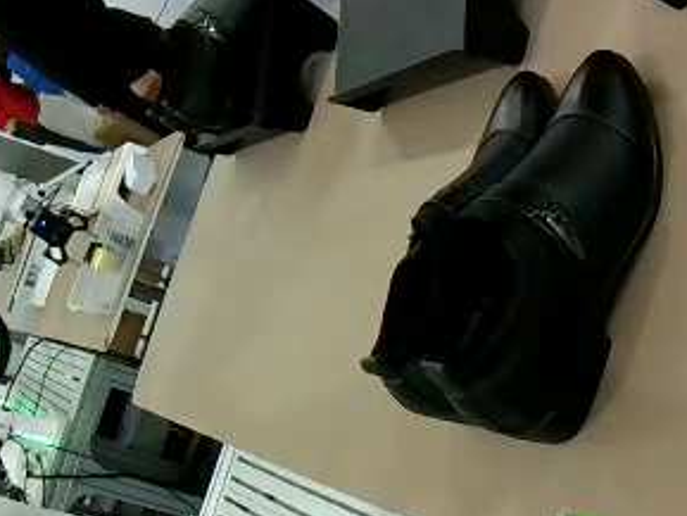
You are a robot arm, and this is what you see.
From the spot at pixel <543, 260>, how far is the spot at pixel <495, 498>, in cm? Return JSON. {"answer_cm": 16.5}
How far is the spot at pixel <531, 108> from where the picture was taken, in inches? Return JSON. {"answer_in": 24.3}
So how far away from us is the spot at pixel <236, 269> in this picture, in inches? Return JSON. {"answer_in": 41.9}
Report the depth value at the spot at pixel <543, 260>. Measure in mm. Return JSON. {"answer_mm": 489}
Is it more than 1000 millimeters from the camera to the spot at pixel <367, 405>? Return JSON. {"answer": false}
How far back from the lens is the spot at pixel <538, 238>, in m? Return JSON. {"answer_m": 0.492}
